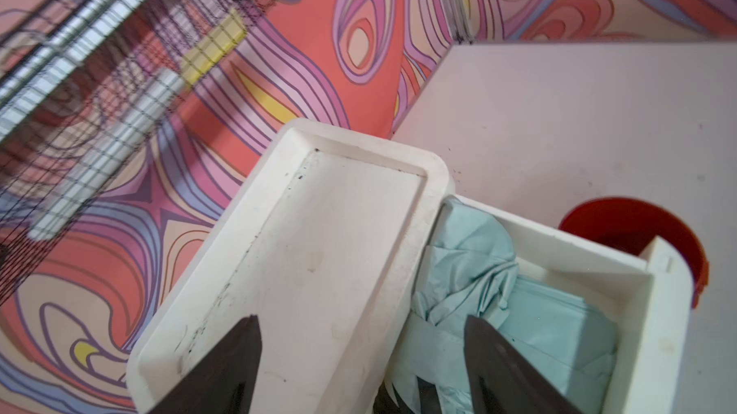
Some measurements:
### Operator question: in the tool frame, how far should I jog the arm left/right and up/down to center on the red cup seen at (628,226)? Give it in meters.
Right by 0.264m, then down by 0.073m.

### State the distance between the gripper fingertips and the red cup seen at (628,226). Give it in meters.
0.316m.

